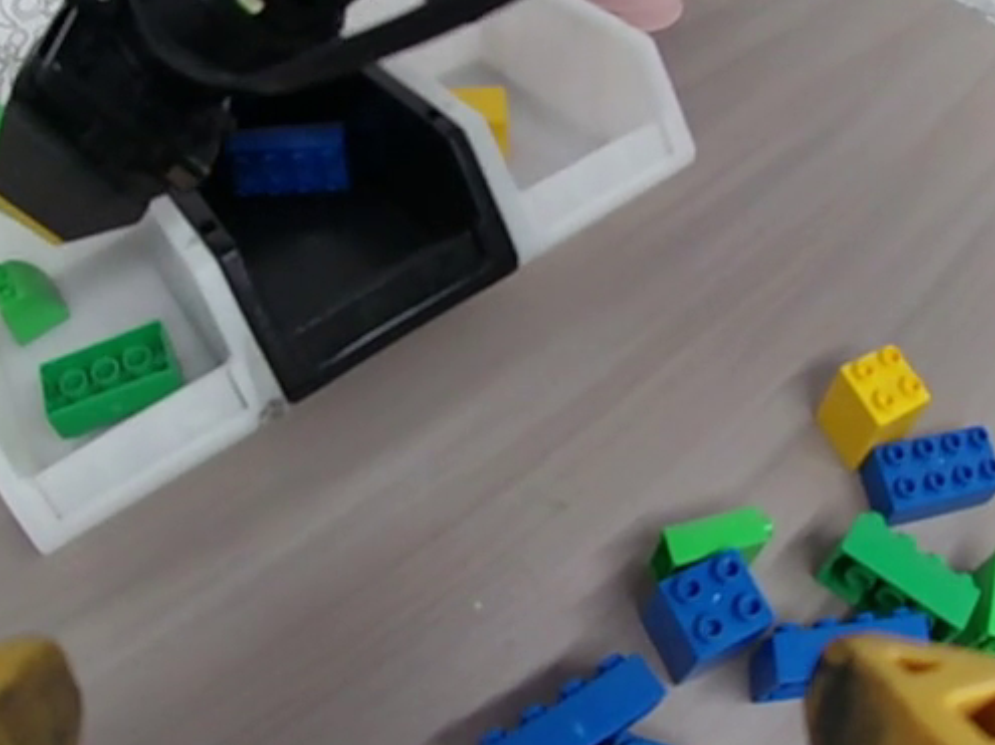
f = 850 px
[request] If the screen darkens row by row starting at the top, which of the green brick @ (x=740, y=531) or the yellow brick @ (x=875, y=404) goes dark first?
[reply] the yellow brick
[request] Cutting the print down the middle and keeping only the right piece, would you still have most of the yellow brick @ (x=875, y=404)?
[reply] yes
[request] If a tape measure were stretched from the yellow brick @ (x=875, y=404) to the blue lego @ (x=600, y=705), which way would it unroll in the image, right or left?
[reply] left
[request] Which side of the green brick @ (x=740, y=531) would you tap to send it away from the middle of the picture, left or right?
[reply] left
[request] From the camera's view, which side of the gripper, left or right, is the same side the blue lego @ (x=600, y=705) is on?
[reply] right
[request] If arms enter from the left and right edges of the photo and the nearer arm always does the grasp, should the left arm take the green brick @ (x=740, y=531)?
[reply] no
